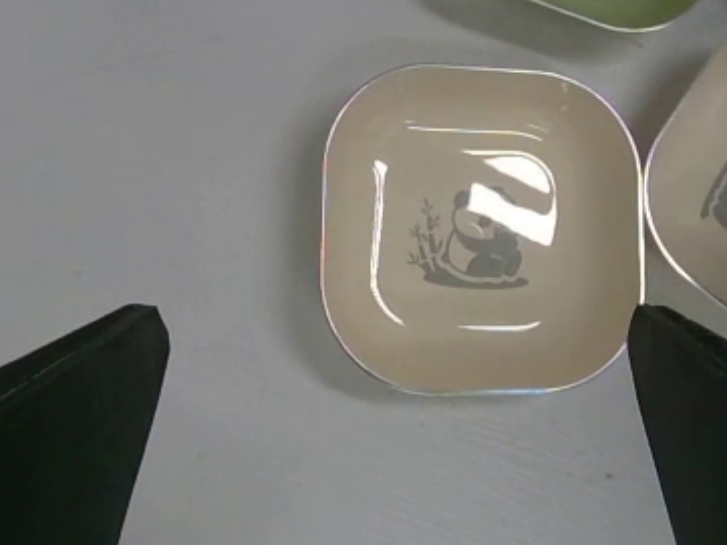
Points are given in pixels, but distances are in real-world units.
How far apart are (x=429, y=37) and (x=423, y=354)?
0.502 ft

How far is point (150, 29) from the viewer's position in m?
0.367

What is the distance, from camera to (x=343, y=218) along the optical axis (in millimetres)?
365

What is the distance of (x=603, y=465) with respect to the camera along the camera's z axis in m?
0.365

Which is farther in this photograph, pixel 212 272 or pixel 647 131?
pixel 647 131

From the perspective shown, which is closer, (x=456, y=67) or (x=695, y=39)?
(x=456, y=67)

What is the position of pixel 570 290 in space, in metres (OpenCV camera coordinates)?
(0.099, 0.009, 0.371)

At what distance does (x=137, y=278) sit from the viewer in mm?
356

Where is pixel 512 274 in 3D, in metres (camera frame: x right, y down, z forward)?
(0.071, 0.001, 0.369)

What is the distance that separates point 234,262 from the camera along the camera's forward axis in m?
0.360

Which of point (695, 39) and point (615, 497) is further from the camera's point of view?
point (695, 39)

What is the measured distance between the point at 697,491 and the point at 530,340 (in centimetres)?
25.4

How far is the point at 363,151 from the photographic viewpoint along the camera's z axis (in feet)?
1.213

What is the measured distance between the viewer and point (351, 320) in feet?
1.185

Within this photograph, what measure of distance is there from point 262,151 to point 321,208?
0.158 ft

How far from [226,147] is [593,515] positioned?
240mm

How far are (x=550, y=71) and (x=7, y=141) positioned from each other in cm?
25.5

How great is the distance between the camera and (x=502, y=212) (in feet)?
1.220

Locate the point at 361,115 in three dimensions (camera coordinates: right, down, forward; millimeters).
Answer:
(-1, -73, 366)

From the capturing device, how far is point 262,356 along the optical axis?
357mm
